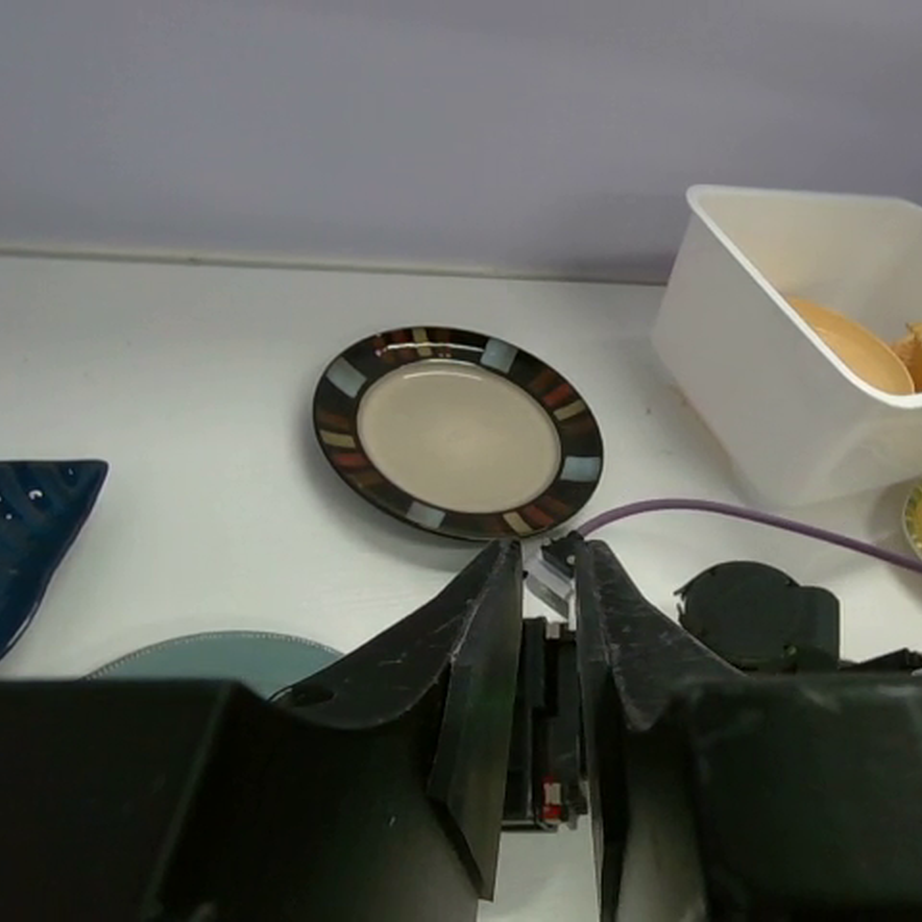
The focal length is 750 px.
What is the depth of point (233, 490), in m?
0.492
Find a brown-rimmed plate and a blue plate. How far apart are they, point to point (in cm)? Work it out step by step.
Brown-rimmed plate: at (456, 431), depth ≈ 58.0 cm
Blue plate: at (20, 509), depth ≈ 40.5 cm
Offset in the image plane ≈ 21.8 cm
Depth offset = 58.0 - 40.5 = 17.5 cm
Total distance = √(offset in the image plane² + depth offset²) = √(21.8² + 17.5²) = 28.0 cm
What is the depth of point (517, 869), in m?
0.398
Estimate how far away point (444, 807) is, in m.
0.075
